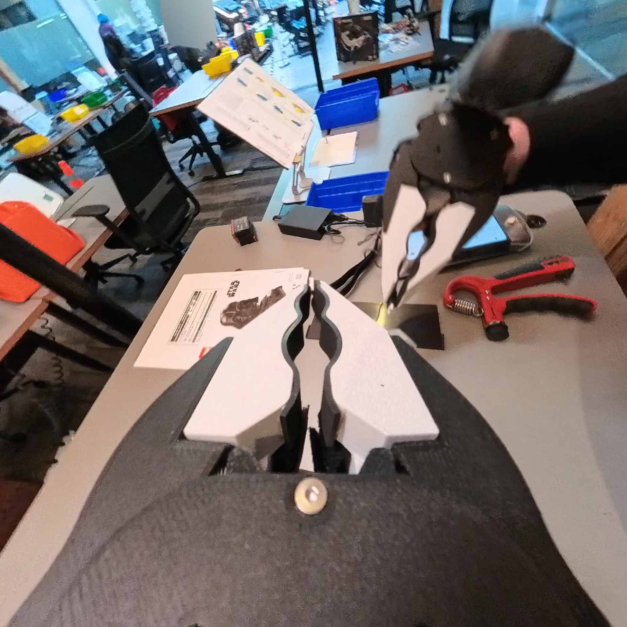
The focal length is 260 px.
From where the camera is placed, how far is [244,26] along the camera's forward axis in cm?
291.4

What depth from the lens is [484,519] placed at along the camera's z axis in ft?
0.153

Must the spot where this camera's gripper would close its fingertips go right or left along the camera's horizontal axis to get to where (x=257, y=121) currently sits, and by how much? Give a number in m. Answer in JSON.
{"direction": "left", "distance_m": 0.172}

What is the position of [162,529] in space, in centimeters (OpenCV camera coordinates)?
(-2.6, 3.7, 4.5)

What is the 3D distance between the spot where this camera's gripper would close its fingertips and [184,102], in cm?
323.3

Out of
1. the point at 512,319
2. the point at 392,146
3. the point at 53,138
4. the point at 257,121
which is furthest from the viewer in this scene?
the point at 53,138

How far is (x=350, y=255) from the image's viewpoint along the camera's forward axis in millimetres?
491

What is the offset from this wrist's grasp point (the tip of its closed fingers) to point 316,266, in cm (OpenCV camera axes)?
(0.6, -7.2, 34.3)

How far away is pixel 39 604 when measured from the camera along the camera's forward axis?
0.133 ft

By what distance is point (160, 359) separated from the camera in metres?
0.460

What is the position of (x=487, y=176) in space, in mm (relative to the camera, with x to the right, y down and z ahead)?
(136, -107, 206)

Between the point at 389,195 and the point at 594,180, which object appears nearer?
the point at 389,195

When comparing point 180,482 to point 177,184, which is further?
point 177,184

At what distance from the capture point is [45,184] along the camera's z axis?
15.593 feet

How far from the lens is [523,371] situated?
0.312 metres

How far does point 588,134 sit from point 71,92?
763.5 centimetres

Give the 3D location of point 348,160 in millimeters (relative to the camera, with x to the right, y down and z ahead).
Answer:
(144, -629, 1080)

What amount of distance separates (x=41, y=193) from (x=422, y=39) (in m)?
2.909

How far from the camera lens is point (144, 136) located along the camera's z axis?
136.6 centimetres

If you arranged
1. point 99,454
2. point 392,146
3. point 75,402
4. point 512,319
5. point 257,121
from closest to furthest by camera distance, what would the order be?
point 512,319
point 99,454
point 257,121
point 392,146
point 75,402

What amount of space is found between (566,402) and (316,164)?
1.155 metres

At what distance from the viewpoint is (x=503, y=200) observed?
0.477 metres

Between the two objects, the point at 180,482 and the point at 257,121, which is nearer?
the point at 180,482

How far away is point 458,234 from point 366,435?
21.4cm

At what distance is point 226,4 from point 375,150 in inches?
132.44

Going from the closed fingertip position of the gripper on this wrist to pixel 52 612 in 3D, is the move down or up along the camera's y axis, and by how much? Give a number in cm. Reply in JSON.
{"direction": "down", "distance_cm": 6.0}

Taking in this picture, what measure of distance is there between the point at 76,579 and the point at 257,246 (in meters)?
0.575
